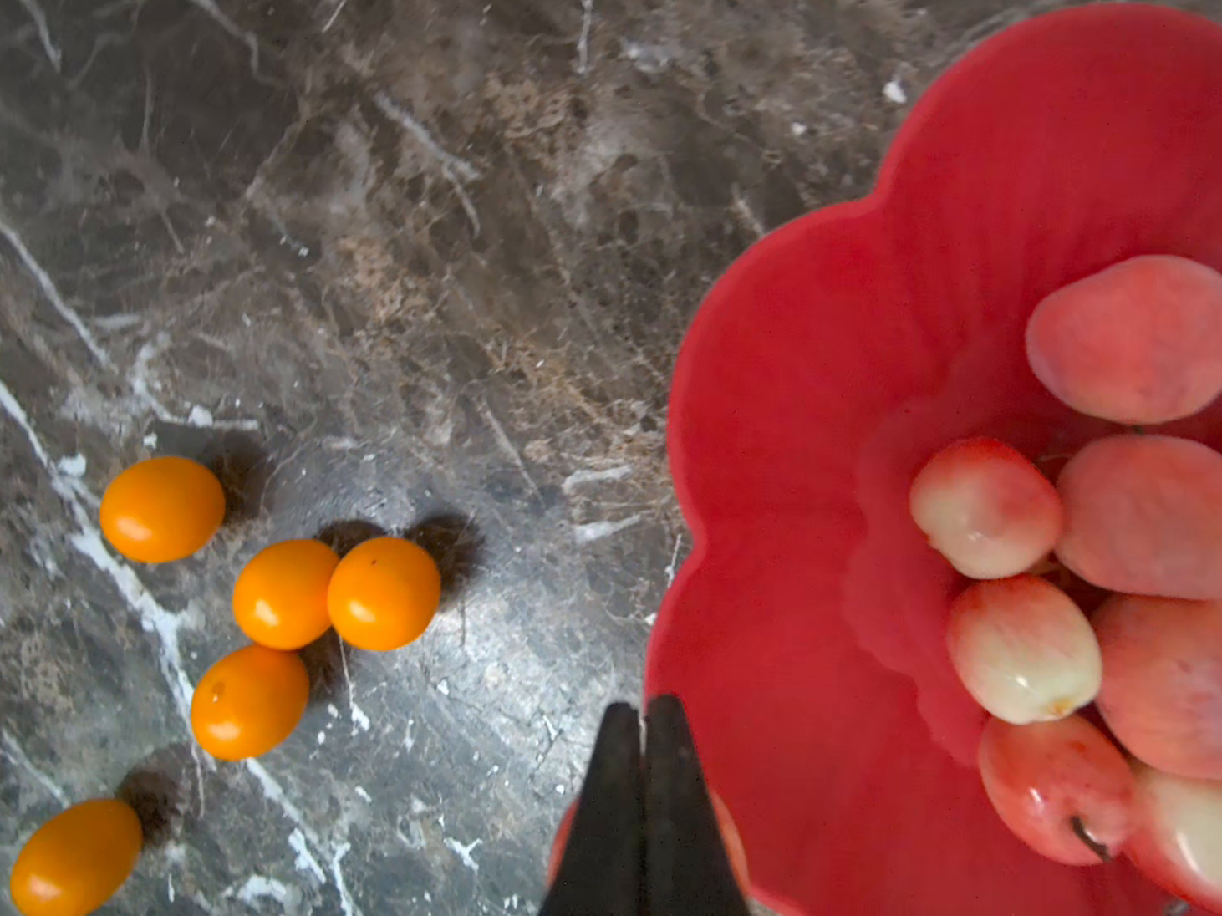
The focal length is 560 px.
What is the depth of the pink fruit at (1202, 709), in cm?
13.0
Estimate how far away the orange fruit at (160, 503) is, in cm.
17.6
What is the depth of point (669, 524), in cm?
18.9
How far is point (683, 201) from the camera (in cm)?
18.9
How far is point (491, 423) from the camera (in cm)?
19.7
